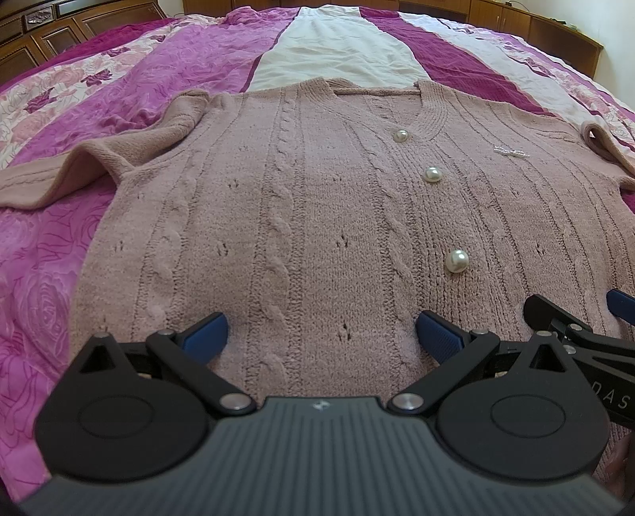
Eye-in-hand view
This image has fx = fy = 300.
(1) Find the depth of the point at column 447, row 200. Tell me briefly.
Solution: From the lens, the point at column 447, row 200 is about 181 millimeters away.
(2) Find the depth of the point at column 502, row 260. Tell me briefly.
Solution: From the lens, the point at column 502, row 260 is about 159 millimeters away.
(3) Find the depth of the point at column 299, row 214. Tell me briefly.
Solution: From the lens, the point at column 299, row 214 is about 174 millimeters away.
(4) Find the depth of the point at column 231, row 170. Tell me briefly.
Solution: From the lens, the point at column 231, row 170 is about 205 millimeters away.
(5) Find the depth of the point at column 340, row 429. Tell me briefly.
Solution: From the lens, the point at column 340, row 429 is about 51 millimeters away.
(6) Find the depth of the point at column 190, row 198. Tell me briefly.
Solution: From the lens, the point at column 190, row 198 is about 184 millimeters away.
